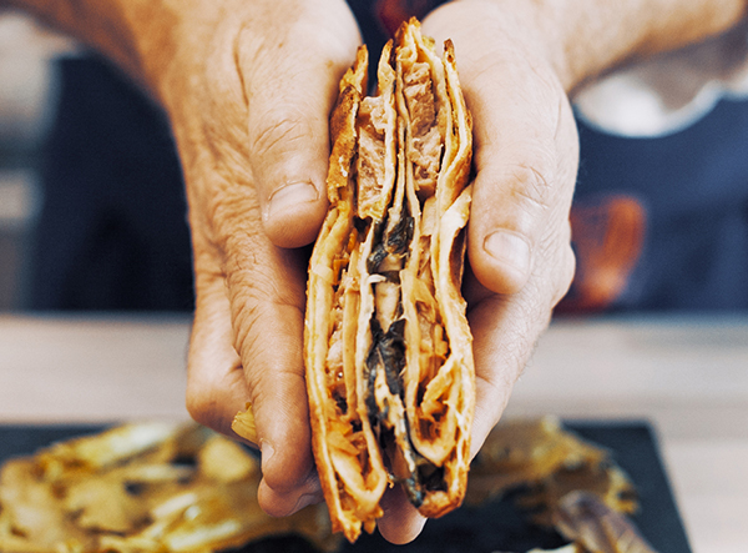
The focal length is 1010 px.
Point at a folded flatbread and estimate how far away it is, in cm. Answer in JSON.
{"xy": [394, 290], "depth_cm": 36.3}
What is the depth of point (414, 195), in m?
0.370
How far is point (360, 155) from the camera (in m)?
0.379
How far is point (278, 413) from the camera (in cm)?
36.8
